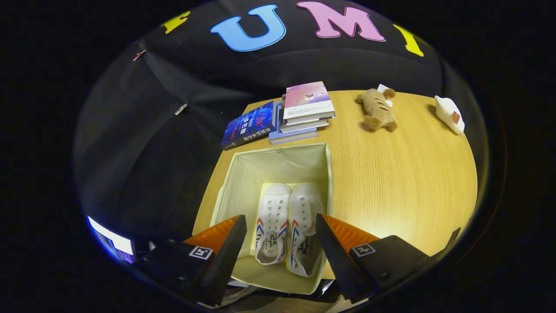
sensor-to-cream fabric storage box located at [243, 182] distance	324mm
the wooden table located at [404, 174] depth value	276mm
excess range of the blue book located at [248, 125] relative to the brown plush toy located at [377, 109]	179mm
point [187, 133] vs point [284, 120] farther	point [187, 133]
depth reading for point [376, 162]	332mm
